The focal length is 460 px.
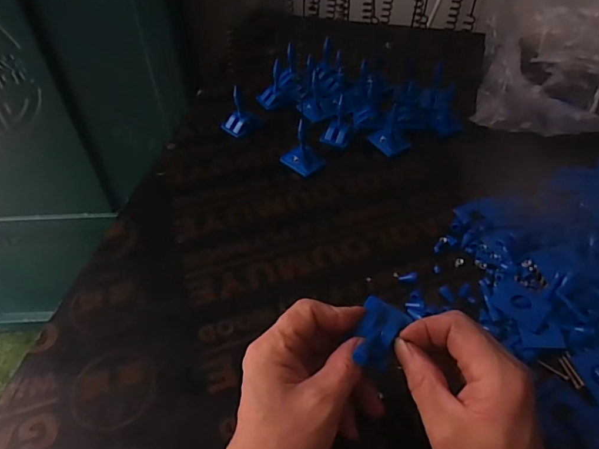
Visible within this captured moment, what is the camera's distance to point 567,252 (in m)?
0.42

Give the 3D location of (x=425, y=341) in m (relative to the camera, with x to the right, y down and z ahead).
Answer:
(0.080, 0.074, 0.289)

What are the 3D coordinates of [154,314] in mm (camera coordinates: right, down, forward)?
(-127, 79, 401)

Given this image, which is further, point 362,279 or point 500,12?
point 500,12

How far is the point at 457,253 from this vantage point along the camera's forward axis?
1.451ft

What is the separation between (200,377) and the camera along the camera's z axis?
0.36 m

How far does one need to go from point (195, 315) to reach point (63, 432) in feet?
0.41

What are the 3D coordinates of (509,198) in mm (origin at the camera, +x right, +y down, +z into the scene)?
(221, -27, 480)

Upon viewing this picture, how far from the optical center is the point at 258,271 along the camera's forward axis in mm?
433

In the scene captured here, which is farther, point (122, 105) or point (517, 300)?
point (122, 105)

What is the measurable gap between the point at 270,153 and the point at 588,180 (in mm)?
343

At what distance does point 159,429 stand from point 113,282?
0.479ft

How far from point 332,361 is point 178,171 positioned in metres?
0.33

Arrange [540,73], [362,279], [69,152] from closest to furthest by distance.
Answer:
[362,279]
[540,73]
[69,152]

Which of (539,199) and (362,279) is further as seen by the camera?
(539,199)

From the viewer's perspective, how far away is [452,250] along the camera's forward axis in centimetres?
44.5

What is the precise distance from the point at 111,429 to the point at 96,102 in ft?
2.14

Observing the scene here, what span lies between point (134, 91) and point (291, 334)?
72.6 centimetres

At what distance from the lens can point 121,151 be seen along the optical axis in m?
0.90

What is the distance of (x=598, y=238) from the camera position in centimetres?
42.7

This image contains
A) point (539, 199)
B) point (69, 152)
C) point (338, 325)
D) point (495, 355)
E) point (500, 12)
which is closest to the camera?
point (495, 355)

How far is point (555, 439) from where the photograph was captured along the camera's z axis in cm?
33.5

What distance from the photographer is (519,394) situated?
24.4 centimetres
